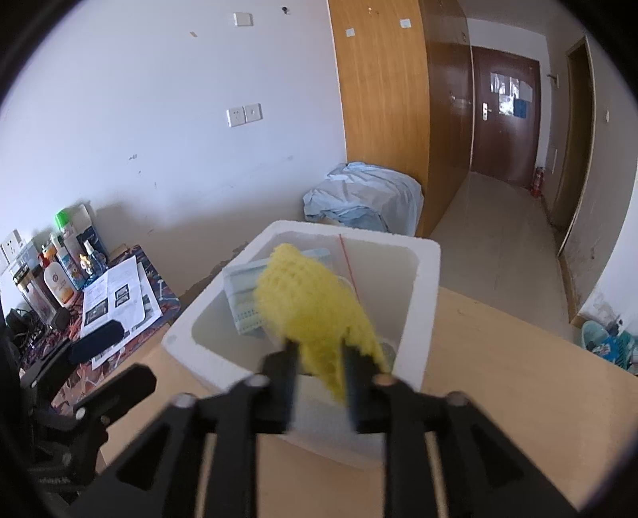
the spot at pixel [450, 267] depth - 1.471 m
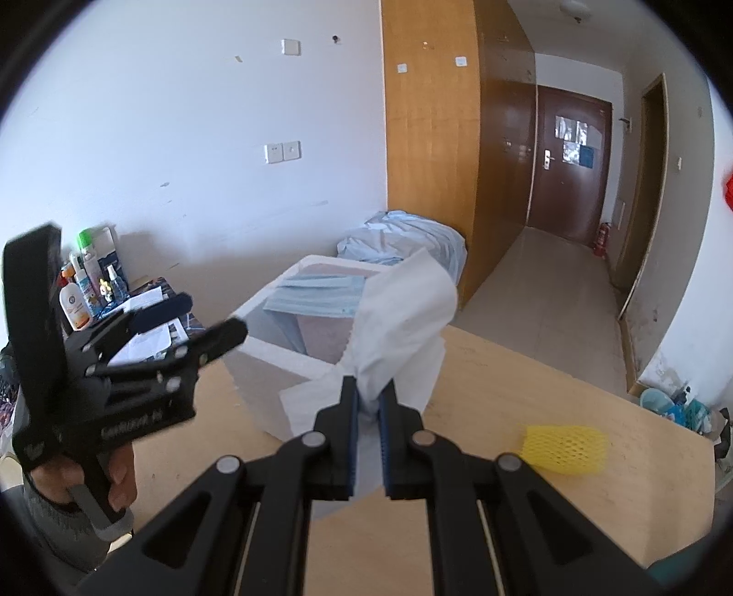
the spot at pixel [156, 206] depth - 0.695 m
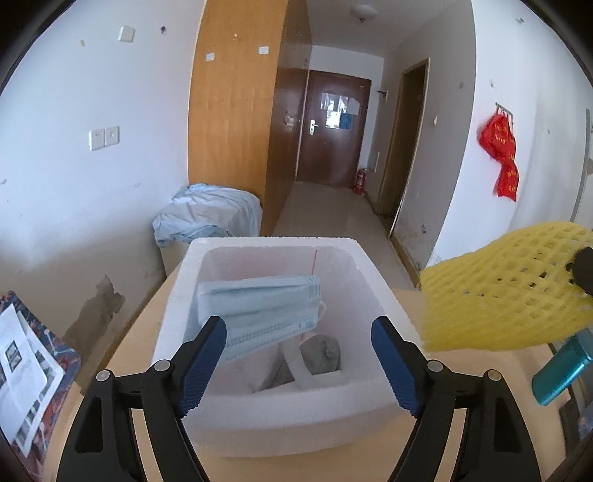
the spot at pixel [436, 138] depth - 1.390 m
